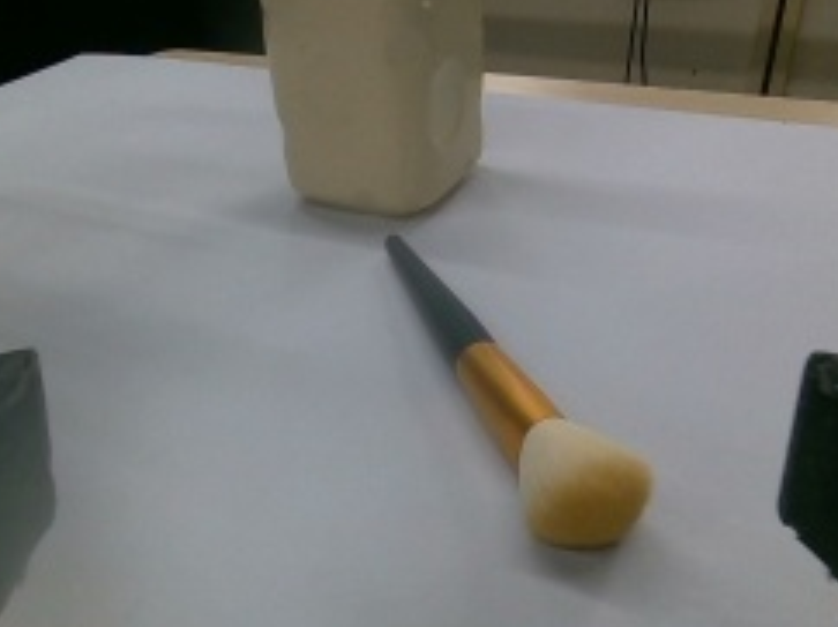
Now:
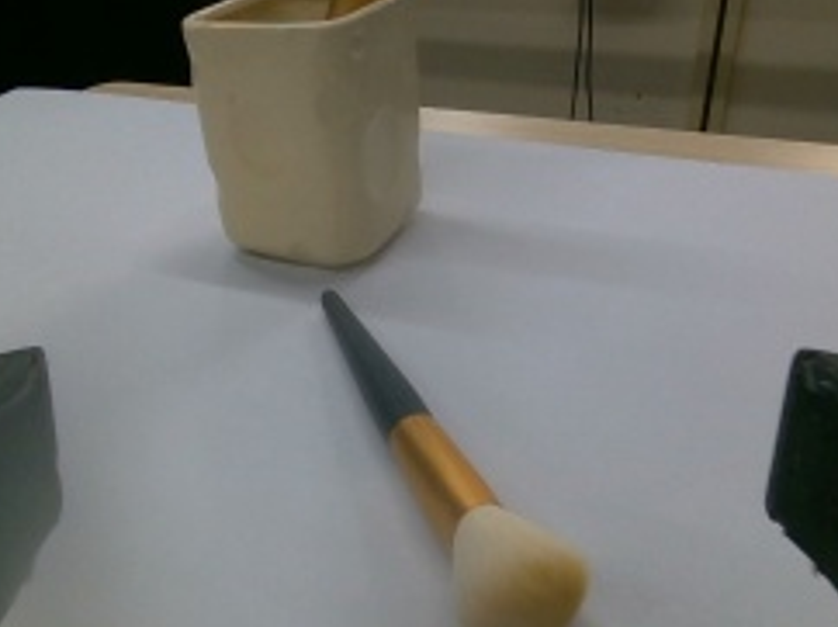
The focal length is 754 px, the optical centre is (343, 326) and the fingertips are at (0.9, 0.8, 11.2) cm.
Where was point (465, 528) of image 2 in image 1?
[533, 438]
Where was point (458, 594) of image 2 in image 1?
[526, 496]
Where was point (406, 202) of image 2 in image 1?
[468, 156]
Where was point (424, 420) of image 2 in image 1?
[489, 347]
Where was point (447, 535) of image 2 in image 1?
[513, 447]
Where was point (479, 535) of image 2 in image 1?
[548, 442]
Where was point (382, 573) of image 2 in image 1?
[450, 483]
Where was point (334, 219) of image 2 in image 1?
[398, 168]
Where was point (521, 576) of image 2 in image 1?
[590, 477]
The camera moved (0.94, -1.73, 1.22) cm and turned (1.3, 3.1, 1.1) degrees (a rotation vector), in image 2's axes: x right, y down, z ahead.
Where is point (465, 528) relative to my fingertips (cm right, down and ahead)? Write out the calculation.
Same point in image 1: (533, 438)
Lens distortion: small
With the camera's turn undone = (533, 438) rotated by (-1.3, -3.1, -1.1) degrees = (493, 451)
Shift in y = 451 - 528 = -77 px
Pixels from centre = 451 - 326 = 125 px
Depth = (focal length * move down - pixels from centre * move ahead) / shift = (754 * (-1.73) - 125 * 1.22) / (-77) = (-1304.42 - 152.5) / (-77) = -1456.92 / (-77) = 18.9 cm
Right of the camera = (x - centre x) * depth / focal length = (465 - 343) * 18.9 / 754 = 3.1 cm
Down from the camera = (y - centre y) * depth / focal length = (528 - 326) * 18.9 / 754 = 5.1 cm
Offset = (right, down, depth) - fingertips = (3.1, 5.1, 18.9) - (0.9, 0.8, 11.2) = (2.2, 4.3, 7.7) cm
Between the fingers? no
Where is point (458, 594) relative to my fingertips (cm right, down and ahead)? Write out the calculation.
Same point in image 1: (526, 496)
Lens distortion: small
With the camera's turn undone = (526, 496) rotated by (-1.3, -3.1, -1.1) degrees = (488, 509)
Shift in y = 509 - 594 = -85 px
Pixels from centre = 509 - 326 = 183 px
Depth = (focal length * move down - pixels from centre * move ahead) / shift = (754 * (-1.73) - 183 * 1.22) / (-85) = (-1304.42 - 223.26) / (-85) = -1527.68 / (-85) = 18.0 cm
Right of the camera = (x - centre x) * depth / focal length = (458 - 343) * 18.0 / 754 = 2.7 cm
Down from the camera = (y - centre y) * depth / focal length = (594 - 326) * 18.0 / 754 = 6.4 cm
Offset = (right, down, depth) - fingertips = (2.7, 6.4, 18.0) - (0.9, 0.8, 11.2) = (1.8, 5.6, 6.8) cm
Between the fingers? no
